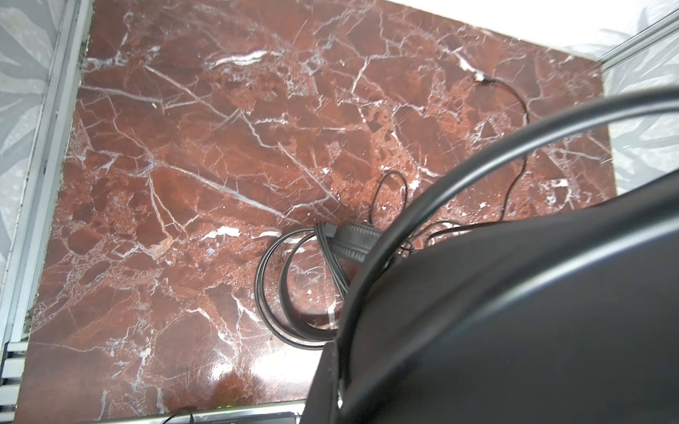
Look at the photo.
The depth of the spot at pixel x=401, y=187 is 48.7 centimeters.
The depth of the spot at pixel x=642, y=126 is 62.8 centimeters.
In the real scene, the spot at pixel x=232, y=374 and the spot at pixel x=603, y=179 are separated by 89.4 centimeters, point to point.
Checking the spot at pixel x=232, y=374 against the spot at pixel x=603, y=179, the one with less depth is the spot at pixel x=232, y=374.
